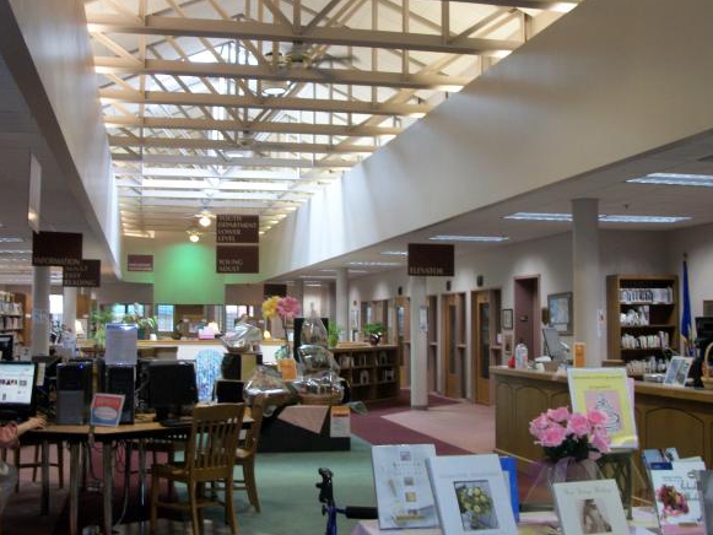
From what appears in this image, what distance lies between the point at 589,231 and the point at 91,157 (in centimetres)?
540

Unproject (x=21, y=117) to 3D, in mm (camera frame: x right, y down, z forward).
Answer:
(-2339, -1049, 5952)

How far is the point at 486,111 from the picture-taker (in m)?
9.40

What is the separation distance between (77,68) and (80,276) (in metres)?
8.30

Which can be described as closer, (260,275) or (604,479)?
(604,479)

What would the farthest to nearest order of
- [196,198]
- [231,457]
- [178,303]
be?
[178,303]
[196,198]
[231,457]

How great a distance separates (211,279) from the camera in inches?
1055

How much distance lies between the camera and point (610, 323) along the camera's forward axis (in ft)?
41.3

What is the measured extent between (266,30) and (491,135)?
2.61 m

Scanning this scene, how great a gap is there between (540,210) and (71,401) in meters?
5.84

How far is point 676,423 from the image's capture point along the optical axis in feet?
22.3

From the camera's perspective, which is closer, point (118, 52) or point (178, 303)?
point (118, 52)

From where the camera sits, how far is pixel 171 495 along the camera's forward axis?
271 inches

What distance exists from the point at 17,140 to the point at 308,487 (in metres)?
4.09

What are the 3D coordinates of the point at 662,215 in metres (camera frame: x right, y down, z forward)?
(3.81, -0.65, 10.87)

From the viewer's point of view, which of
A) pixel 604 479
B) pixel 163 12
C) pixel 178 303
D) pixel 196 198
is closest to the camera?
pixel 604 479

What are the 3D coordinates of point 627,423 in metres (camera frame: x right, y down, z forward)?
(1.08, 0.62, 3.48)

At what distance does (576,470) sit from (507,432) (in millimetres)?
6966

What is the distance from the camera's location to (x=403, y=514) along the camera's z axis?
3158mm

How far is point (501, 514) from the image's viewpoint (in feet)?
9.43

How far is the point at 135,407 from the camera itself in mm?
6789

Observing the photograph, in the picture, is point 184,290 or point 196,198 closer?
point 196,198

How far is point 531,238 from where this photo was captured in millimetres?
14356
